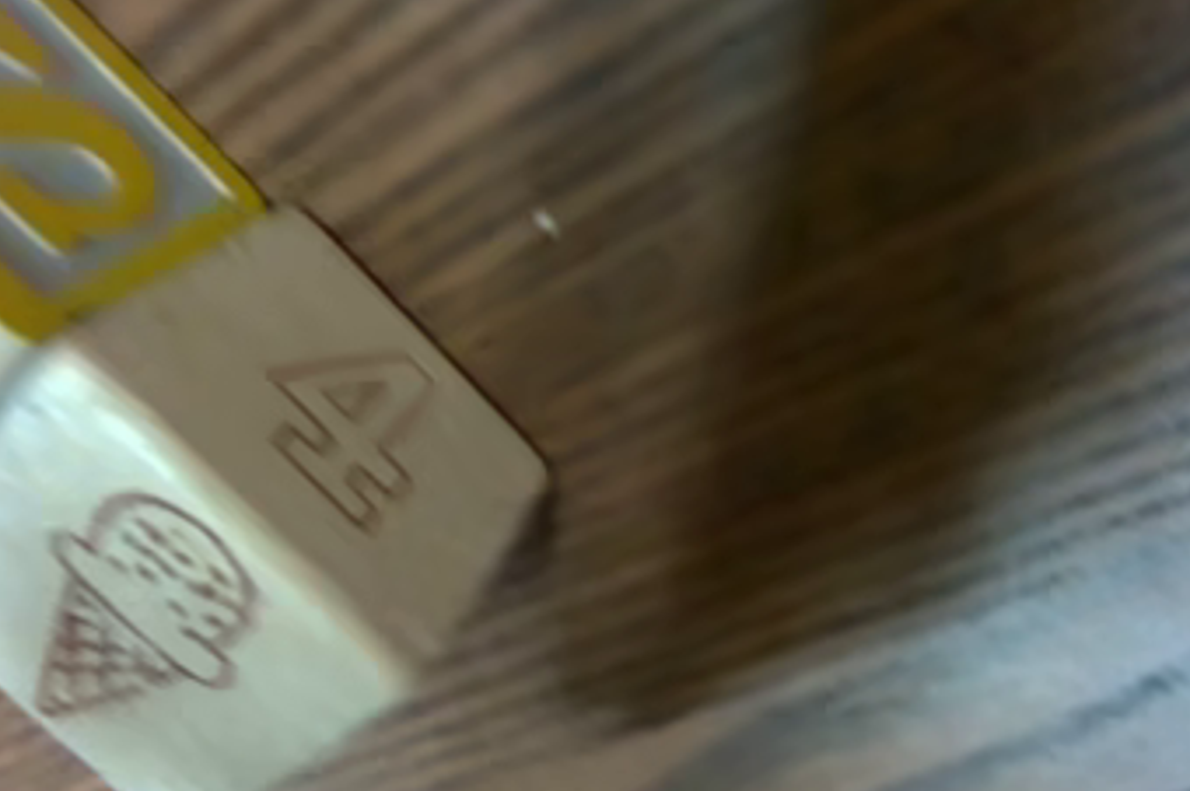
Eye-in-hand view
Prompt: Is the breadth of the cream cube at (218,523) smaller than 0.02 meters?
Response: no

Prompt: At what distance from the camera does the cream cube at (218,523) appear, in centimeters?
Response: Approximately 7.1 centimeters.

